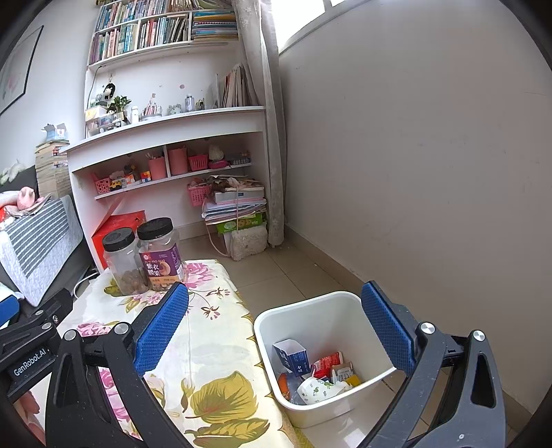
I'd like to know the distance between pixel (x=435, y=205) and the white bin at (x=345, y=300). I need it in cm. 32.1 centimeters
For my depth test, please say which of pixel (x=361, y=142) and pixel (x=130, y=140) is the farther object. pixel (x=130, y=140)
Looking at this photo, what's the depth of pixel (x=262, y=155), in cm? 103.3 centimeters
Estimate how far from the lens the trash at (x=317, y=372) is. I need it in cm. 43.1 centimeters
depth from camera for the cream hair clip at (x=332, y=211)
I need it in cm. not in this picture
